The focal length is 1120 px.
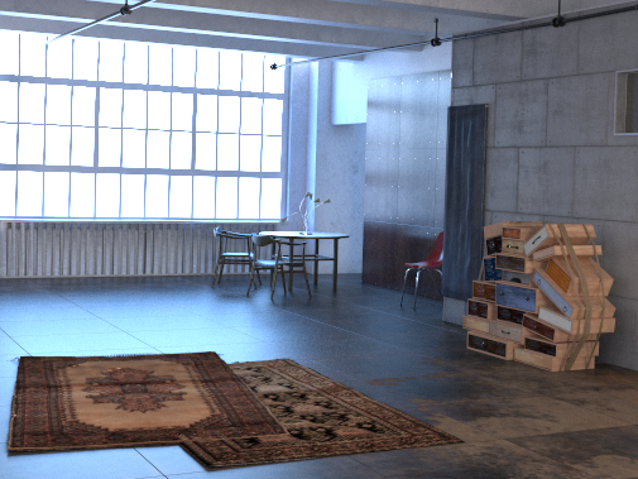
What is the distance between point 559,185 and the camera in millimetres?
10942

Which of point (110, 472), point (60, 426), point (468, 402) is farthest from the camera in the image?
point (468, 402)

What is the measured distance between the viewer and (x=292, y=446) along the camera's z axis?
695 centimetres

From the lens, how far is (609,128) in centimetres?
1018

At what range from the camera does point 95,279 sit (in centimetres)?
1715

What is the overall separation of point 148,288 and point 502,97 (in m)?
6.37

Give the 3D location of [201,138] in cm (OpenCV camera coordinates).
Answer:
(-188, -164, 1849)

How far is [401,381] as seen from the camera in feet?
30.3

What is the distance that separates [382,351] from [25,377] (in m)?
3.29

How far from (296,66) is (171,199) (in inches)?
120

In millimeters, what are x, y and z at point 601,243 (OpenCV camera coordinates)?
(2653, 39, 10297)

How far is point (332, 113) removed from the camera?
1869 centimetres

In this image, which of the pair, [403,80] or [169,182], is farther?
[169,182]

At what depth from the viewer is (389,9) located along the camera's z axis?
13394mm

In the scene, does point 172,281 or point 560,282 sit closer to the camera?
point 560,282

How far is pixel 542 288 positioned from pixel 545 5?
12.4 feet

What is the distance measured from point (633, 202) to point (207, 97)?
9.99m

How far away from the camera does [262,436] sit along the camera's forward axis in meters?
7.19

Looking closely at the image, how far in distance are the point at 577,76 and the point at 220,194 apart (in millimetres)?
9051

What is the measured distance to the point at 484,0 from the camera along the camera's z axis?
11809mm

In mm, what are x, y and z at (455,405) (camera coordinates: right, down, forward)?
(1014, 1229, 8286)

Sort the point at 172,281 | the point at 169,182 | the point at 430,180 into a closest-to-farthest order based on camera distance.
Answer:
the point at 430,180 → the point at 172,281 → the point at 169,182

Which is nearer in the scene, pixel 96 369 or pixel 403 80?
pixel 96 369
